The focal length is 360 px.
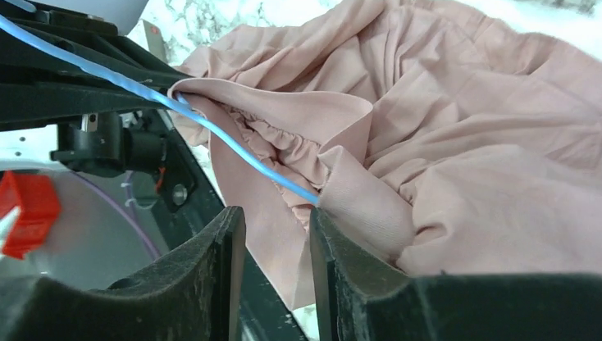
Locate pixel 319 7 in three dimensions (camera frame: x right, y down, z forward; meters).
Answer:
(0.020, -0.183, 0.398)

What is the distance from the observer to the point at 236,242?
0.411ft

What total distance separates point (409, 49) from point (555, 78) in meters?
0.107

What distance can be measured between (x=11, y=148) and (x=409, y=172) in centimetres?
44.0

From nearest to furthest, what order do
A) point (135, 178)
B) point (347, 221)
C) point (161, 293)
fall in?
1. point (161, 293)
2. point (347, 221)
3. point (135, 178)

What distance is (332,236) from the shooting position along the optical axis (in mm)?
105

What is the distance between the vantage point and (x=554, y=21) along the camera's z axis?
275mm

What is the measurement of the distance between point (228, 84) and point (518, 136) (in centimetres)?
20.4

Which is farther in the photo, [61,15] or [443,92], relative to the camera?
[443,92]

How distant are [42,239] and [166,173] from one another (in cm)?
47.9

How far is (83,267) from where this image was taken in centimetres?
67.9

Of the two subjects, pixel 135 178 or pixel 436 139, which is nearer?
pixel 436 139

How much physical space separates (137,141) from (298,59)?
322mm

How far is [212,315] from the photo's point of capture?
88 mm

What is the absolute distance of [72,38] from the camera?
0.206m

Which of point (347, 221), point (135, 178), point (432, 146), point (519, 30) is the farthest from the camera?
point (135, 178)

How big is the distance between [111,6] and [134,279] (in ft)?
2.305

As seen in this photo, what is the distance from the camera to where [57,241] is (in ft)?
2.459

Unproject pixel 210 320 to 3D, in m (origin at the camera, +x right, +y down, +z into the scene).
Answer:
(-0.022, 0.037, 0.087)

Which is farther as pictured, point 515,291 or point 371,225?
point 371,225

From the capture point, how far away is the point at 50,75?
0.608ft

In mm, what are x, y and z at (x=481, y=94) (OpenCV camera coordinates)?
(139, -59, 277)

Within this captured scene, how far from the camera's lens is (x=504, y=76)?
272 mm
